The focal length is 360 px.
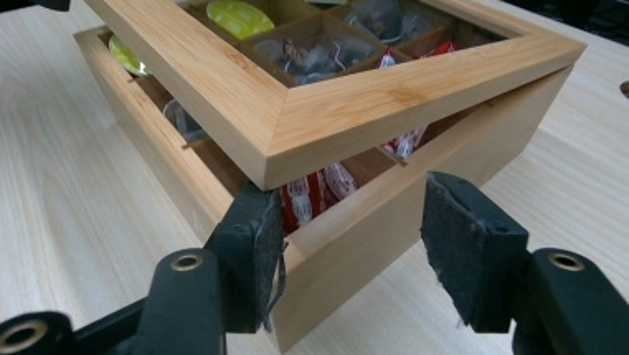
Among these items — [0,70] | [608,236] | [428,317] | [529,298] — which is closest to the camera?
[529,298]

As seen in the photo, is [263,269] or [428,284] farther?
[428,284]

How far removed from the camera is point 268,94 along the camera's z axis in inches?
3.97

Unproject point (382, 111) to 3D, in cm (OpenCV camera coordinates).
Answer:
(2.0, -1.9, 10.4)

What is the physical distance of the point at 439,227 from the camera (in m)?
0.09

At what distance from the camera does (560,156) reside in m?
0.27

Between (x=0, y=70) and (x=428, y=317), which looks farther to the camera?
(x=0, y=70)

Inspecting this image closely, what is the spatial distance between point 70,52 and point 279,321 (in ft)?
1.22

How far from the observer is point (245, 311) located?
0.07 metres

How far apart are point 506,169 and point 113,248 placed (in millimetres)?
268

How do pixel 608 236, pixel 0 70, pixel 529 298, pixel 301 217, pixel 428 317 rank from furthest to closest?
pixel 0 70 > pixel 608 236 > pixel 428 317 > pixel 301 217 > pixel 529 298

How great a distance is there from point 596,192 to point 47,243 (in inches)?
14.16

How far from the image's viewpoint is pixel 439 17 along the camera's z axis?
10.24 inches

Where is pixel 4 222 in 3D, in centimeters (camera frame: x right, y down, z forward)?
(-19.4, 2.8, 22.7)

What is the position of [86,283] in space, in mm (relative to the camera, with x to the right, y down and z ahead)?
(-126, 58, 200)

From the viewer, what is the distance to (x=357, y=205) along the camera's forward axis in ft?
0.47

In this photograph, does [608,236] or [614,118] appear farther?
[614,118]

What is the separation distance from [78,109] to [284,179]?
0.29 m

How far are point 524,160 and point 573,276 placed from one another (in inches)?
9.30

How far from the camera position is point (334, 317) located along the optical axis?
18.7 centimetres

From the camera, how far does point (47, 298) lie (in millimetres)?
194

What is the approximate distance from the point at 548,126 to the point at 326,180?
0.22 m

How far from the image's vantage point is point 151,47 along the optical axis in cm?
12.3
